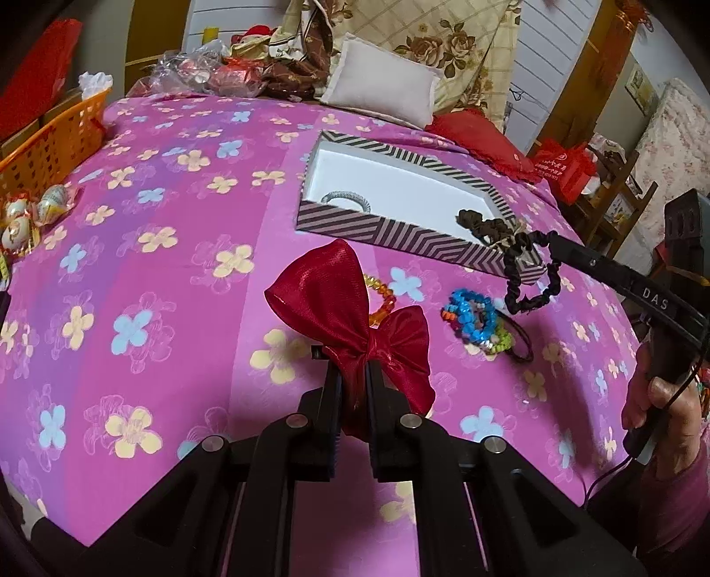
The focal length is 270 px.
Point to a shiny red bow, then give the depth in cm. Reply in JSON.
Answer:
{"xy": [333, 302], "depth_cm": 11.5}

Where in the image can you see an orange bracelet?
(382, 304)

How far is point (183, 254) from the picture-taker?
0.686ft

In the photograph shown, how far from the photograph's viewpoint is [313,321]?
0.358 feet

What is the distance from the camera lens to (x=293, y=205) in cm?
28.9

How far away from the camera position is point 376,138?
0.475 m

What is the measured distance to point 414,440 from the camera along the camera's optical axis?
0.071 metres

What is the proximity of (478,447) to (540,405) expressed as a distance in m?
0.218

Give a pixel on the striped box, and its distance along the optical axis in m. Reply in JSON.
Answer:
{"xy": [377, 233], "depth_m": 0.266}

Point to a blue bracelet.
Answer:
(471,313)

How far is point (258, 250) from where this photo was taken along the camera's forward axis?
0.771ft

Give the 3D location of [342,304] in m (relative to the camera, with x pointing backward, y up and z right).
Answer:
(-0.118, -0.003, -0.005)

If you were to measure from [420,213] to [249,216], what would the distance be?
0.219 m

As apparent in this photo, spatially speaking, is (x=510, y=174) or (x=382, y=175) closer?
(x=382, y=175)

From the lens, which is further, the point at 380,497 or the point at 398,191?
the point at 398,191

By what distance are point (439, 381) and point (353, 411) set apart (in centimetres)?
11.9

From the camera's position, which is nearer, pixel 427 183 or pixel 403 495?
pixel 403 495

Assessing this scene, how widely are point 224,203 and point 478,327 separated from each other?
29.2cm

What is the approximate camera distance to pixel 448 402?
0.634ft

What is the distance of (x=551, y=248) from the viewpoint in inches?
6.65

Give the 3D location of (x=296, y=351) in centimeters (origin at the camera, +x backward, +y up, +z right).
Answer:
(-18.8, -3.8, -4.1)
